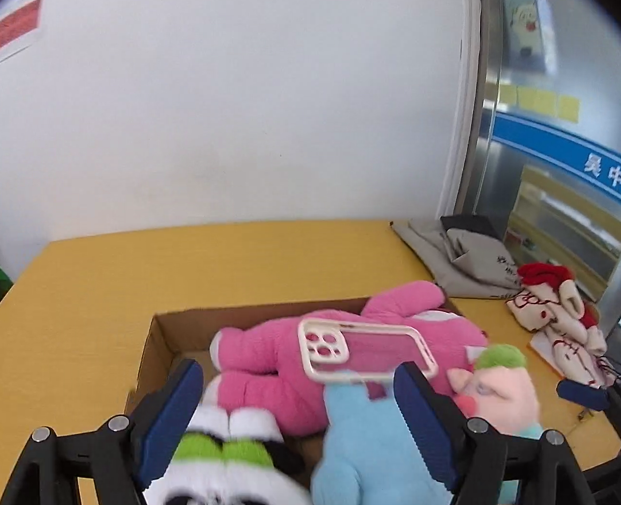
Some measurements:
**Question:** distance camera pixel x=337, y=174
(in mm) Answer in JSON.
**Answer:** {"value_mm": 815}

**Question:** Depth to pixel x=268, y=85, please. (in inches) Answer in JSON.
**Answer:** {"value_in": 25.7}

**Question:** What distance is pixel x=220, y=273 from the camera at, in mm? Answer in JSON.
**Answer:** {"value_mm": 585}

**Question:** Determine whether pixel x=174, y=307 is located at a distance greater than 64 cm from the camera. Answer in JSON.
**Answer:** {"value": false}

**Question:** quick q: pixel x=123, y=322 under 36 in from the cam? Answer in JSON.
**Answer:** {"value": true}

